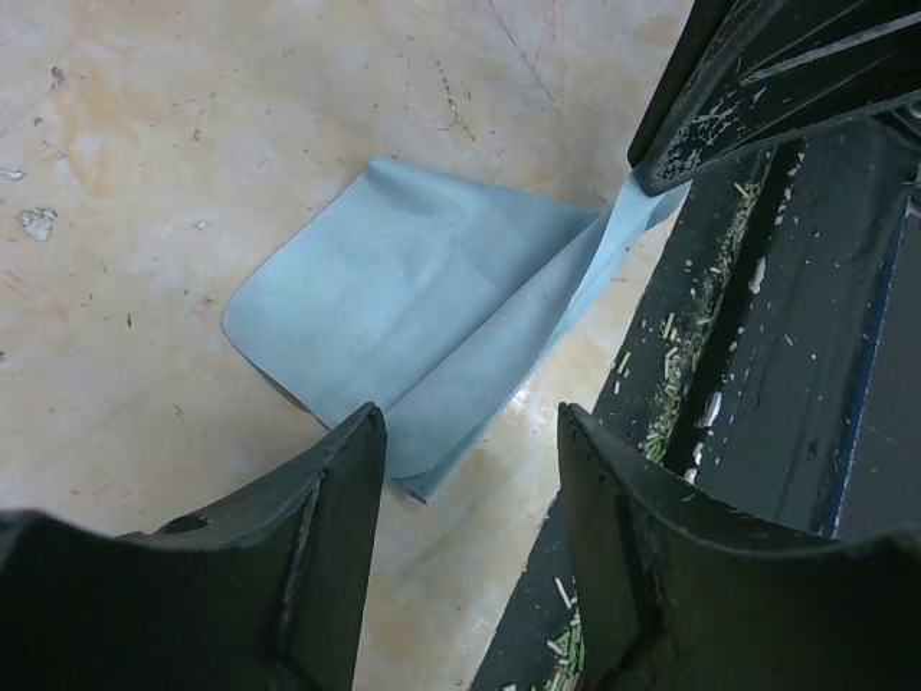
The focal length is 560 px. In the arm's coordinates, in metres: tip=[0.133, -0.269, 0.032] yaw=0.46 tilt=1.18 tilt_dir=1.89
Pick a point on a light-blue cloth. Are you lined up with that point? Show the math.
Light-blue cloth: at (420, 298)
Going straight down, the gripper lands at: (460, 424)
Offset right in the image ≈ -0.010 m
Offset up in the image ≈ 0.040 m
Image right, in the arm's axes = (cos(yaw), sin(yaw)) = (cos(0.46), sin(0.46)) = (0.896, 0.444)
Image up, in the arm's axes = (-sin(yaw), cos(yaw)) = (-0.444, 0.896)
Move = offset right × image right + offset up × image up = -0.010 × (0.896, 0.444) + 0.040 × (-0.444, 0.896) = (-0.027, 0.031) m
Goal = tip + move = (0.133, -0.269) + (-0.027, 0.031) = (0.106, -0.238) m
Distance to move = √((-0.027)² + 0.031²) = 0.041 m
Lined up (within 0.02 m)? 0.041 ≥ 0.02, so no
